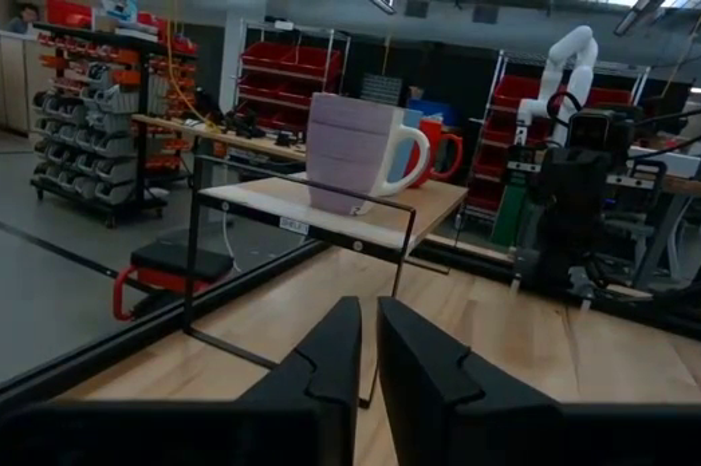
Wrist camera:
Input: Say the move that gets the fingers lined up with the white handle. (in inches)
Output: 2.0 in to the right / 0.7 in up
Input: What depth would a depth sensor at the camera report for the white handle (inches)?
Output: 15.1 in
